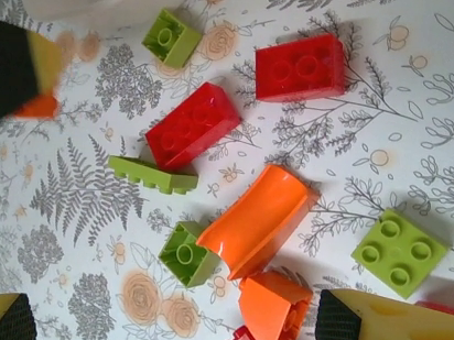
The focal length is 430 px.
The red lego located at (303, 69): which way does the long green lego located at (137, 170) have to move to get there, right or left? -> Right.
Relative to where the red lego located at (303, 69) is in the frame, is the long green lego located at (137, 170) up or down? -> Down.
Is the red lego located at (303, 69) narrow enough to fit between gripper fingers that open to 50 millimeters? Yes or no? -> Yes.
